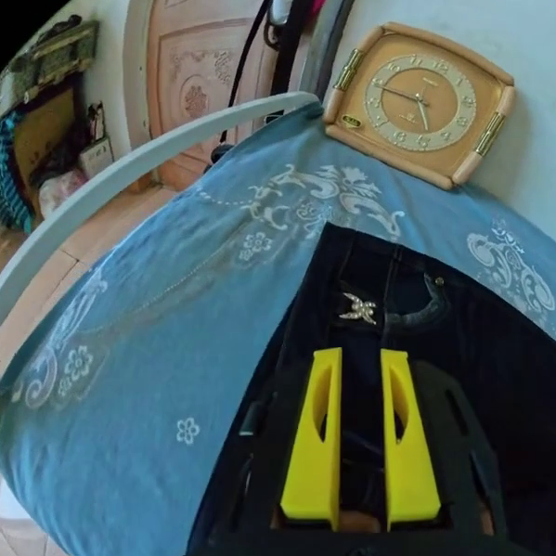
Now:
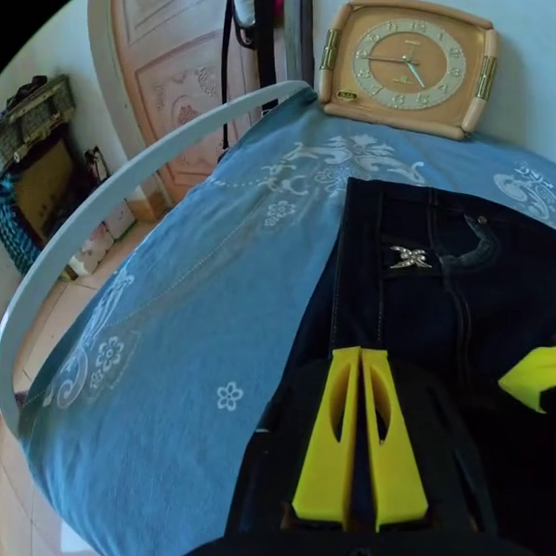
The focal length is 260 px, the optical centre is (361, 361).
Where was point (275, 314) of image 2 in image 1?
[236, 357]
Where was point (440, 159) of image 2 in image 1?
[421, 210]
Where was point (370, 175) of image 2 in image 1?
[349, 220]
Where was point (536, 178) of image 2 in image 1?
[510, 241]
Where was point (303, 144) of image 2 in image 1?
[294, 167]
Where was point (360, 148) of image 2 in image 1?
[348, 184]
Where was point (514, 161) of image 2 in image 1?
[493, 221]
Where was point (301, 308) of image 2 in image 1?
[260, 356]
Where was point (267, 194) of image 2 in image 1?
[248, 221]
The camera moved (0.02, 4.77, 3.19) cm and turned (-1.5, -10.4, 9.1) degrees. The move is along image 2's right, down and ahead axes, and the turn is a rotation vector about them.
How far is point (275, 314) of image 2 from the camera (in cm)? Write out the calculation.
In image 1: (236, 357)
Lens distortion: too large to triangulate
Depth ≈ 22.1 cm
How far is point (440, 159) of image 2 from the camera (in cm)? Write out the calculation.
In image 1: (421, 210)
Lens distortion: too large to triangulate
Depth ≈ 38.0 cm
